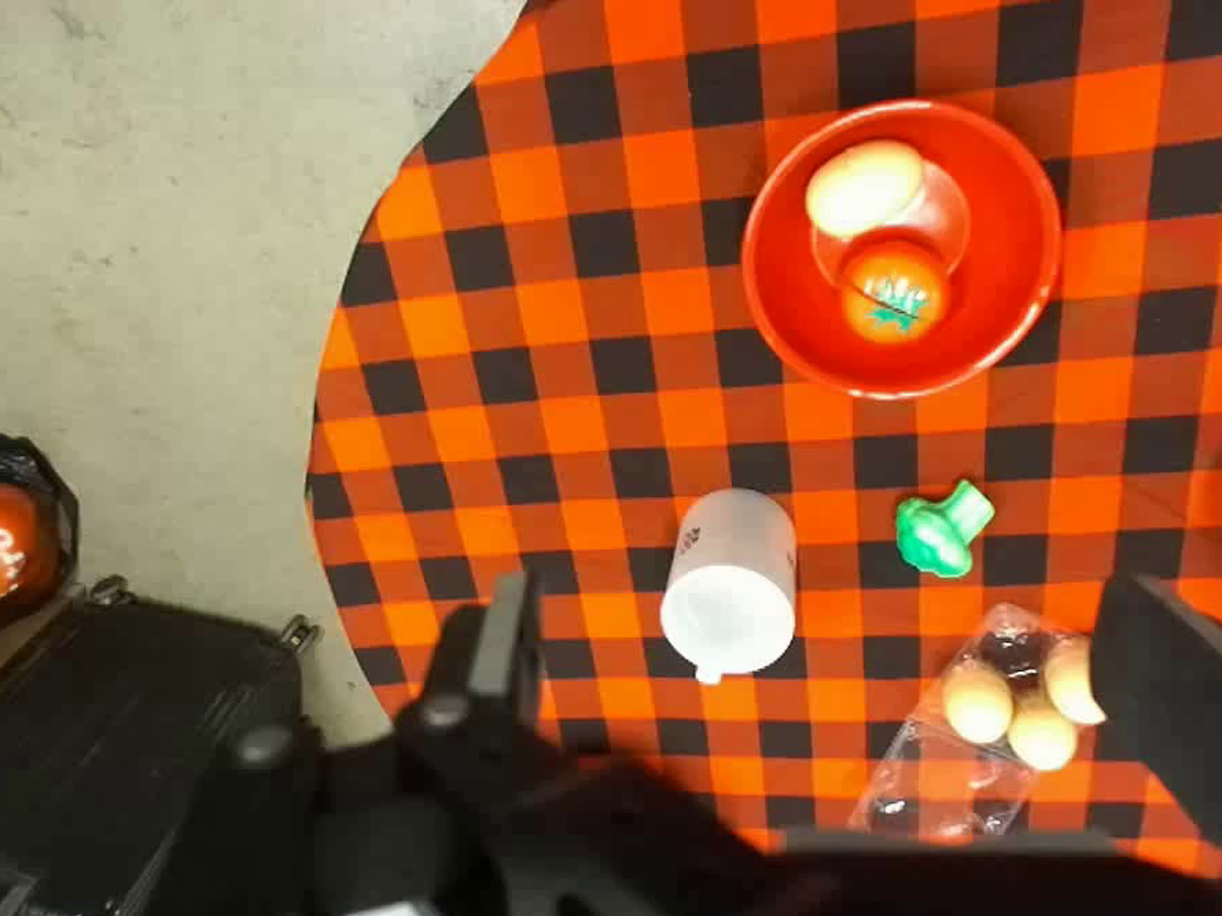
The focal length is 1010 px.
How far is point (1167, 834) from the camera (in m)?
0.778
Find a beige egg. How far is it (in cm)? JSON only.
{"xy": [865, 188], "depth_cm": 54.1}
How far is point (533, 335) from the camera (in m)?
0.670
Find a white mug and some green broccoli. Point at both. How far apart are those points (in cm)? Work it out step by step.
White mug: pixel (729, 582), depth ≈ 61.6 cm
Green broccoli: pixel (939, 528), depth ≈ 65.2 cm
Offset across the image ≈ 14.3 cm
Depth offset = 65.2 - 61.6 = 3.6 cm
Straight-line distance = √(offset across the image² + depth offset²) = √(14.3² + 3.6²) = 14.7 cm
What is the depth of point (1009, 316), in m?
0.561
